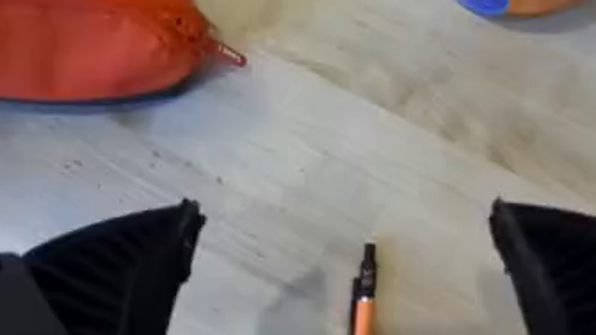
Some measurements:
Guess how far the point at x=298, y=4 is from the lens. 468 mm
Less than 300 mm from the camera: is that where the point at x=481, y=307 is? Nope
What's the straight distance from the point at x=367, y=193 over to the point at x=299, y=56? 109 mm
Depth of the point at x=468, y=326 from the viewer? 404 mm
